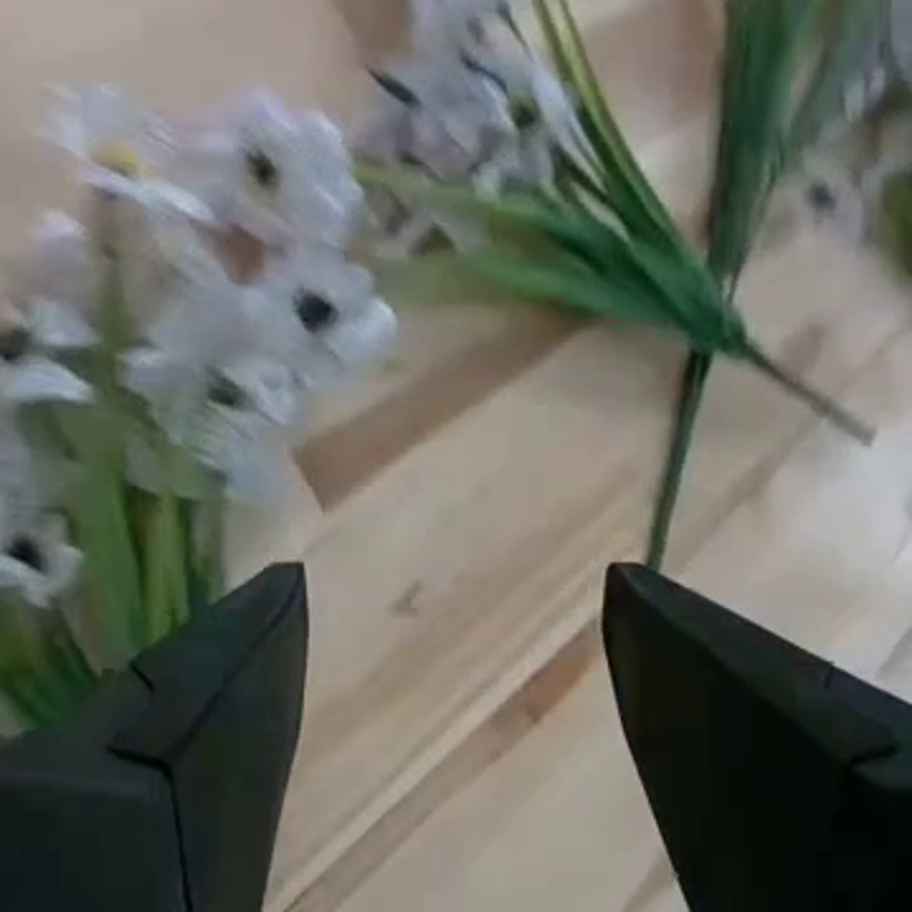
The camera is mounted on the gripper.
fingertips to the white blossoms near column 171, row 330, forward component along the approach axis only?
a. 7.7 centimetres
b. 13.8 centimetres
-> a
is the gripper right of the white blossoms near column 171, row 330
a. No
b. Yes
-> b
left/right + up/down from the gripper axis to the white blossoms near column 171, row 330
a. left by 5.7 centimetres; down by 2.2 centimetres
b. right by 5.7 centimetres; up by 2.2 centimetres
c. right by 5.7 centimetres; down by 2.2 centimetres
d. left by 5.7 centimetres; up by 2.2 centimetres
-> d
